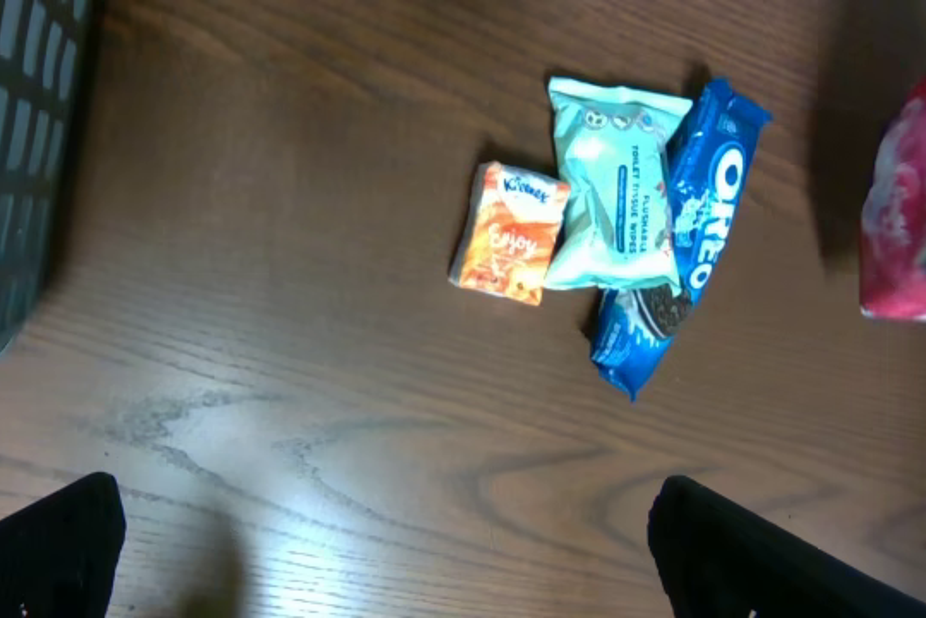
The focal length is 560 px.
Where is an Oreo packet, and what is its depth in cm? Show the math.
Location: (643, 315)
Edges: (613, 383), (743, 99)
Apparent size = sqrt((743 - 613)^2 + (383 - 99)^2) = 312 px
Physical size: about 18.6 cm
Depth = focal length * physical size / apparent size = 560 * 18.6 / 312 = 33.4 cm
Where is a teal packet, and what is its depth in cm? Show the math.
Location: (616, 122)
Edges: (617, 288), (620, 87)
Apparent size = sqrt((620 - 617)^2 + (288 - 87)^2) = 201 px
Physical size: about 11.7 cm
Depth = focal length * physical size / apparent size = 560 * 11.7 / 201 = 32.6 cm
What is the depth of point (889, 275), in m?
0.316
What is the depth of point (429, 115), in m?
0.327
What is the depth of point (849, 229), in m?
0.383
